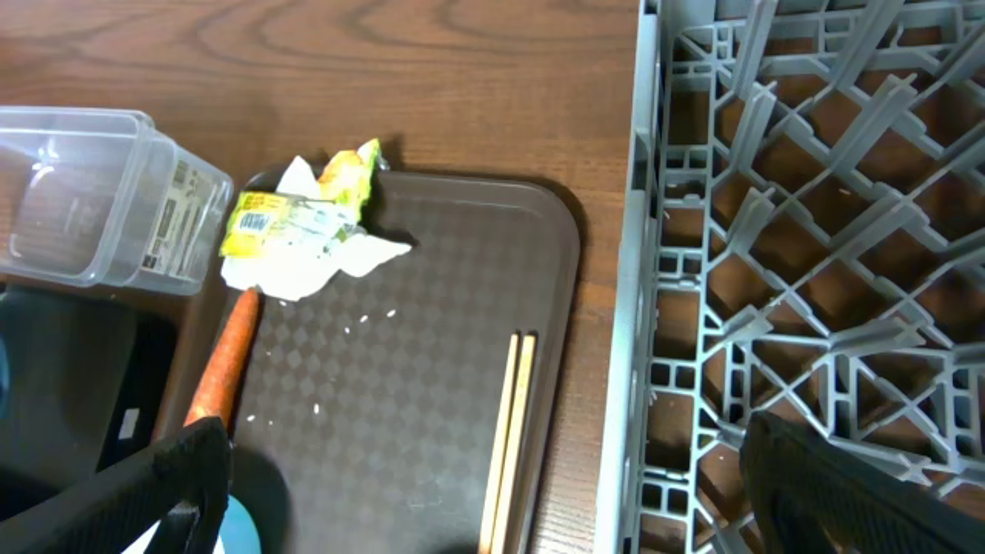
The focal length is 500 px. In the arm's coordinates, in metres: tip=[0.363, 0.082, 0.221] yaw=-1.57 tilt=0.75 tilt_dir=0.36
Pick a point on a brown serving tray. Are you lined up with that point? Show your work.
Brown serving tray: pixel (360, 470)
Going straight down, the gripper lands at: (606, 426)
Error right in the picture ≈ -0.168 m
Error up in the picture ≈ -0.032 m
Picture right, in the arm's axes = (cos(yaw), sin(yaw)) = (cos(-1.57), sin(-1.57)) = (0.001, -1.000)
Picture up, in the arm's axes = (-sin(yaw), cos(yaw)) = (1.000, 0.001)
Move = error right * picture right + error up * picture up = -0.168 * (0.001, -1.000) + (-0.032) * (1.000, 0.001) = (-0.032, 0.168) m
Target = tip + move = (0.363, 0.082) + (-0.032, 0.168) = (0.331, 0.250) m
Distance to move = sqrt((-0.032)^2 + 0.168^2) = 0.171 m
Lined up (within 0.02 m)? 0.171 >= 0.02, so no
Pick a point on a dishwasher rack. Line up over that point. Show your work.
Dishwasher rack: pixel (881, 383)
Going straight down, the gripper lands at: (606, 426)
Error right in the picture ≈ 0.140 m
Error up in the picture ≈ 0.023 m
Picture right, in the arm's axes = (cos(yaw), sin(yaw)) = (cos(-1.57), sin(-1.57)) = (0.001, -1.000)
Picture up, in the arm's axes = (-sin(yaw), cos(yaw)) = (1.000, 0.001)
Move = error right * picture right + error up * picture up = 0.140 * (0.001, -1.000) + 0.023 * (1.000, 0.001) = (0.023, -0.140) m
Target = tip + move = (0.363, 0.082) + (0.023, -0.140) = (0.386, -0.058) m
Distance to move = sqrt(0.023^2 + (-0.140)^2) = 0.142 m
Already lined up (within 0.02 m)? 0.142 >= 0.02, so no
